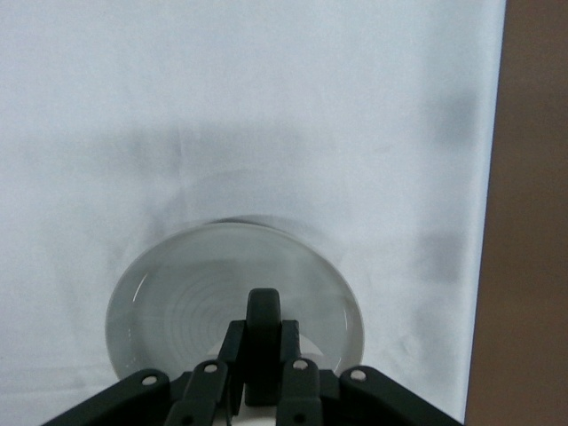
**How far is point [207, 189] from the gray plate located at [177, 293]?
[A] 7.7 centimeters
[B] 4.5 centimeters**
[A] 7.7 centimeters

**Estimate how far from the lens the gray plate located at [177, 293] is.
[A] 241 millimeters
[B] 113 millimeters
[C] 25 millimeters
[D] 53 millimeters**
[A] 241 millimeters

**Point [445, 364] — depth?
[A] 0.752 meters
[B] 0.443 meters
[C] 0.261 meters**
[C] 0.261 meters

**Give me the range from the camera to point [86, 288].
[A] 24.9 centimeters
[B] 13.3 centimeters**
[A] 24.9 centimeters

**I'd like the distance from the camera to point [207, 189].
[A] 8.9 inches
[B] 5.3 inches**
[A] 8.9 inches

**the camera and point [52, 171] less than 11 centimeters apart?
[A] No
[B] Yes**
[A] No

